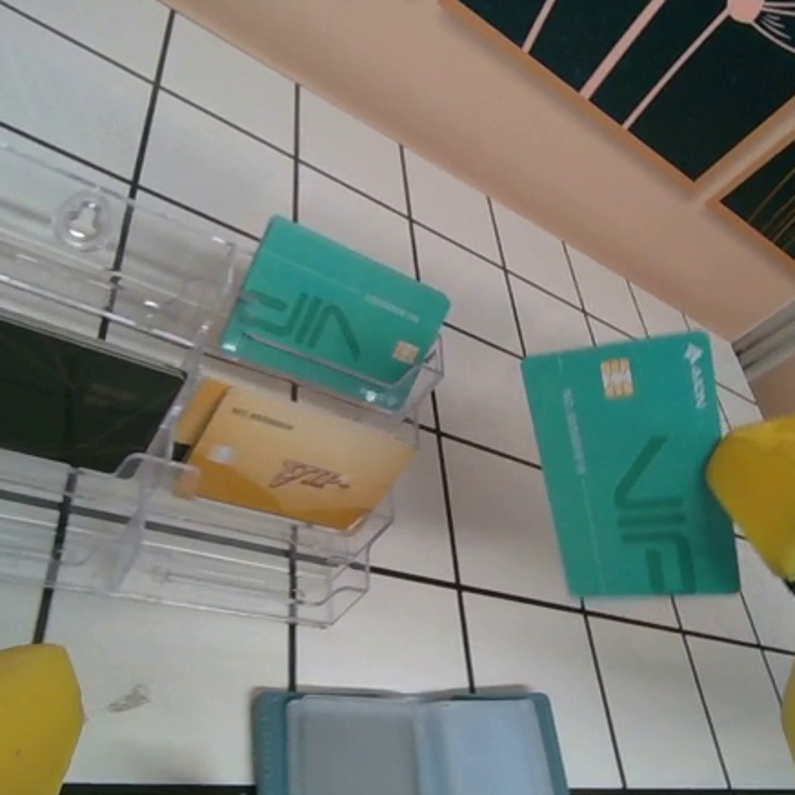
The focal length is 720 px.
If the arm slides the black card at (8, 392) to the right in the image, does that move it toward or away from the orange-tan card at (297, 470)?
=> Toward.
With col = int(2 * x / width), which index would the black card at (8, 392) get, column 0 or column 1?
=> Column 0.
